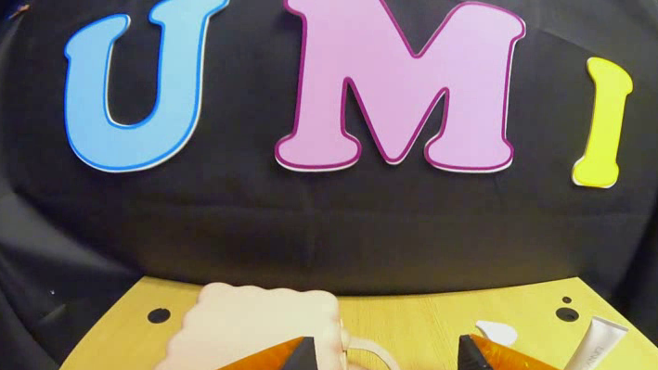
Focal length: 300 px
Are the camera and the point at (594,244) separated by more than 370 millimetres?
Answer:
yes
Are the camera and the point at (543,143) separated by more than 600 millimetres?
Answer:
no
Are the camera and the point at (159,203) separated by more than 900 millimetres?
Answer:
no
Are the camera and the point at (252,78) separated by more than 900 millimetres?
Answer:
no
